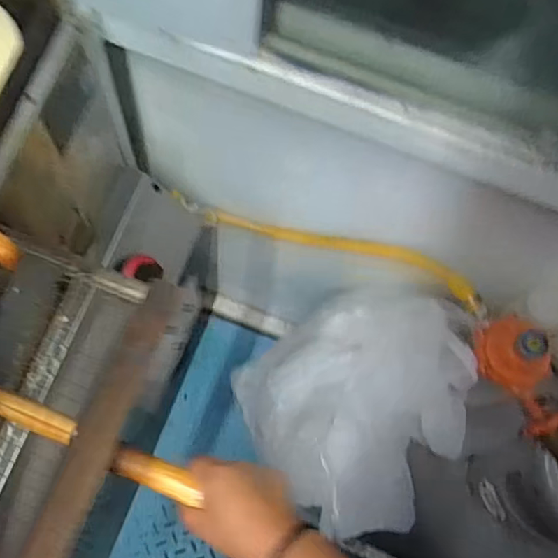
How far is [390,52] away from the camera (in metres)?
0.554

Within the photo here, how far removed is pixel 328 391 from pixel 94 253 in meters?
0.347

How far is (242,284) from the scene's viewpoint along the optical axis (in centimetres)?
118.0

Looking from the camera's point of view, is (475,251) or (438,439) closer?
(438,439)

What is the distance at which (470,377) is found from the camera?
64.5 centimetres

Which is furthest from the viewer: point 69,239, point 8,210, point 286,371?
point 286,371

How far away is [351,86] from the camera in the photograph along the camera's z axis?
54.4 centimetres

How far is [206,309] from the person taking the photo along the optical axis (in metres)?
1.250

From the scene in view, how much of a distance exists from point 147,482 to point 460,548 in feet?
2.038

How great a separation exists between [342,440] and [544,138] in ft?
1.275

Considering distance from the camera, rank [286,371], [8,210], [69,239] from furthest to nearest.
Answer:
[286,371] > [69,239] > [8,210]

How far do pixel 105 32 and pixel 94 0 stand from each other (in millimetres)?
27

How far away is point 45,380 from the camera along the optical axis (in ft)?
1.959

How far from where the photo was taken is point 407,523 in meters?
0.678

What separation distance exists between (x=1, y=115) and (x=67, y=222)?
158 millimetres

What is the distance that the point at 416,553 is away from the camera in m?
0.849

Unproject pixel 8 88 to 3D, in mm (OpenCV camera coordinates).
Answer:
(-220, -147, 459)

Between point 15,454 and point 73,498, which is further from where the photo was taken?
point 15,454

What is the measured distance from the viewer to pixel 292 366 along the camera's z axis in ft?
2.520

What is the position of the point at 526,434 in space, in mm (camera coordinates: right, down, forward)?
(303, 196, 651)

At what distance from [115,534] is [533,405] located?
0.861 m

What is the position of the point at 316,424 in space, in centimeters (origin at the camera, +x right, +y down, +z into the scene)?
(4.9, 20.0, 69.4)

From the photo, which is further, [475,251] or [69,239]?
[475,251]
